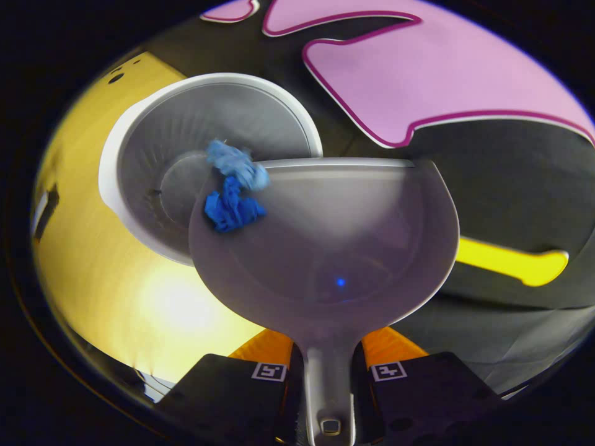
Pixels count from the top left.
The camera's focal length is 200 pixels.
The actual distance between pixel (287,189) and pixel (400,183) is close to 0.102 metres.
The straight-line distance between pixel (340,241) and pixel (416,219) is 0.072 metres.
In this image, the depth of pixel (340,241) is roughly 0.161 metres.
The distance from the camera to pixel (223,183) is 0.175 metres.
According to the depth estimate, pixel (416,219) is 0.151 metres from the camera.
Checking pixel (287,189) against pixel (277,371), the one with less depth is pixel (277,371).
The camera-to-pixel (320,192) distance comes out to 0.169 metres.
